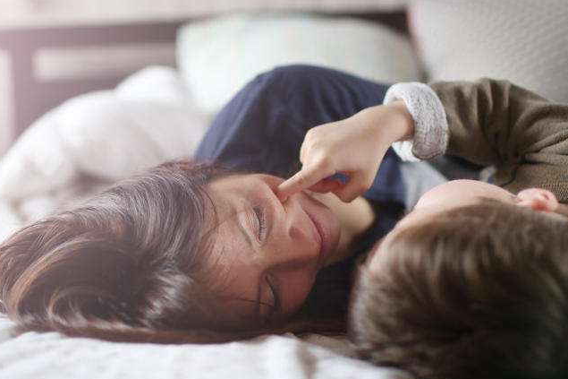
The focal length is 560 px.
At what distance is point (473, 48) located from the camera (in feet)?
4.45

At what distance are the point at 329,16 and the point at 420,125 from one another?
1.25m

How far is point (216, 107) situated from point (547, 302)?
4.07ft

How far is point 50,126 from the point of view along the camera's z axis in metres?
1.33

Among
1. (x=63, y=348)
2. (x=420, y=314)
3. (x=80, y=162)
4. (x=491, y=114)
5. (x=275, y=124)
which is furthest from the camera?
(x=80, y=162)

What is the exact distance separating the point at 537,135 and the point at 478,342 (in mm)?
364

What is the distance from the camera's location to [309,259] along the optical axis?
64cm

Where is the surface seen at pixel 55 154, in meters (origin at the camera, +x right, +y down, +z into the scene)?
(-0.51, -0.08, 1.27)

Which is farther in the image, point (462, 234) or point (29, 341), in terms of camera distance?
point (29, 341)

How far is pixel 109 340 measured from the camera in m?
0.54

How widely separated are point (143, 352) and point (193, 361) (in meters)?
0.06

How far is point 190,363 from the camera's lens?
1.46ft

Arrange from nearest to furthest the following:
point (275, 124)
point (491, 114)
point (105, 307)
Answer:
1. point (105, 307)
2. point (491, 114)
3. point (275, 124)

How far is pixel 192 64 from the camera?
1.62m

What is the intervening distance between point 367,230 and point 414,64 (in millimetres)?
896

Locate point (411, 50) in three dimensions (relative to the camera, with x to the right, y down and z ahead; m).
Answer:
(0.38, -0.41, 1.70)

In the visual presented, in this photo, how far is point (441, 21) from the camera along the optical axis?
4.88 feet

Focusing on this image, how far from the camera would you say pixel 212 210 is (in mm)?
612

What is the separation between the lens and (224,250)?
579mm

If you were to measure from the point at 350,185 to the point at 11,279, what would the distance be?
1.31 ft

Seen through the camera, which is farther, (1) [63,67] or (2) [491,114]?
(1) [63,67]

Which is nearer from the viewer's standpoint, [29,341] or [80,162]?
[29,341]

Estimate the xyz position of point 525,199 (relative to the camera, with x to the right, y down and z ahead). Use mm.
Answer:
(229, 9, 524)
